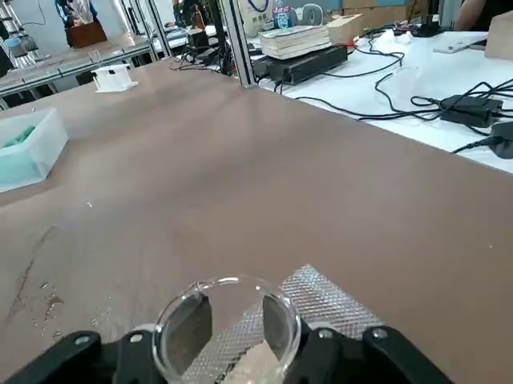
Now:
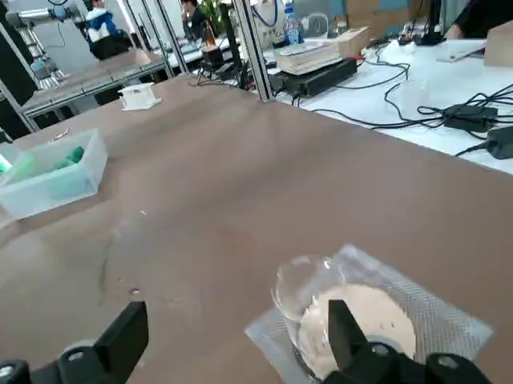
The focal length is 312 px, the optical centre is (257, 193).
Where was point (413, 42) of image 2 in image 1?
[409, 32]
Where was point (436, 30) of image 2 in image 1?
[434, 19]
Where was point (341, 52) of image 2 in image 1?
[331, 37]
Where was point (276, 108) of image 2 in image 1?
[256, 94]
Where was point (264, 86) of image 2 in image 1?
[246, 70]
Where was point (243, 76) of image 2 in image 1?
[225, 60]
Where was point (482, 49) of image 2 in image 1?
[484, 40]
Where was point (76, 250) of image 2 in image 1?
[3, 247]
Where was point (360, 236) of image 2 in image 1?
[335, 245]
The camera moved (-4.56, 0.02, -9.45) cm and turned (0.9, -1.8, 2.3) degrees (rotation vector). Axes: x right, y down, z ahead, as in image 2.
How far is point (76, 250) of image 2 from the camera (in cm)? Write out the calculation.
Match in image 1: (3, 247)
Lens distortion: small
With the camera's turn undone = (3, 247) rotated by (-0.9, 1.8, -2.3) degrees = (21, 260)
Shift in x = 21 - 76 = -55 px
Pixels from centre = 21 - 257 = -236 px
Depth = (focal length · move right - pixels from centre · move ahead) / shift = (312 · (-4.56) - (-236) · (-9.45)) / (-55) = (-1422.72 - 2230.2) / (-55) = -3652.92 / (-55) = 66.4 cm
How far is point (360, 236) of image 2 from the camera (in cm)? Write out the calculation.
Match in image 1: (335, 245)
Lens distortion: small
With the camera's turn undone = (335, 245) rotated by (-0.9, 1.8, -2.3) degrees = (348, 247)
Shift in x = 348 - 360 = -12 px
Pixels from centre = 348 - 257 = 91 px
Depth = (focal length · move right - pixels from centre · move ahead) / shift = (312 · (-4.56) - 91 · (-9.45)) / (-12) = (-1422.72 - (-859.95)) / (-12) = -562.77 / (-12) = 46.9 cm
